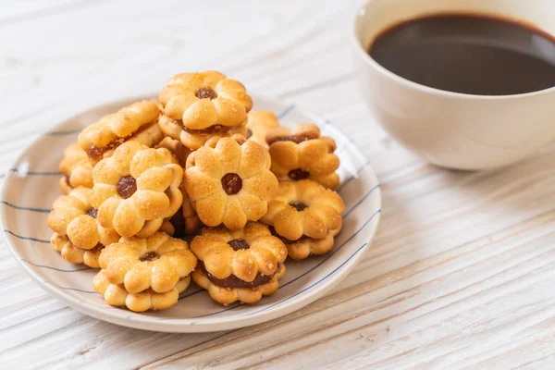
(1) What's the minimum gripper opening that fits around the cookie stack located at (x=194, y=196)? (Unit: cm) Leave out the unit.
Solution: 12.0
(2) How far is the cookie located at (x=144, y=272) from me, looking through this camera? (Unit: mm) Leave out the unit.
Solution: 377
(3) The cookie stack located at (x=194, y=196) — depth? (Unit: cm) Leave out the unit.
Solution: 39.2
